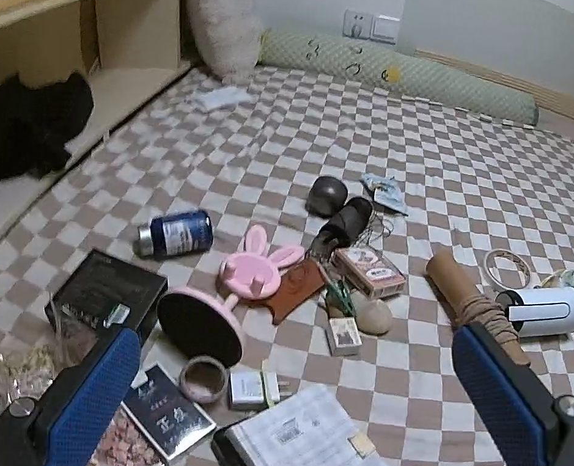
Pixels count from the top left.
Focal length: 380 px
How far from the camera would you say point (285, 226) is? approx. 54.2 cm
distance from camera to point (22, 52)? approx. 57.9 cm
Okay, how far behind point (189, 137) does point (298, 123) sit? approx. 10.9 cm
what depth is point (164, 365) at approx. 35.6 cm
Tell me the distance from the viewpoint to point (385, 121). approx. 84.8 cm
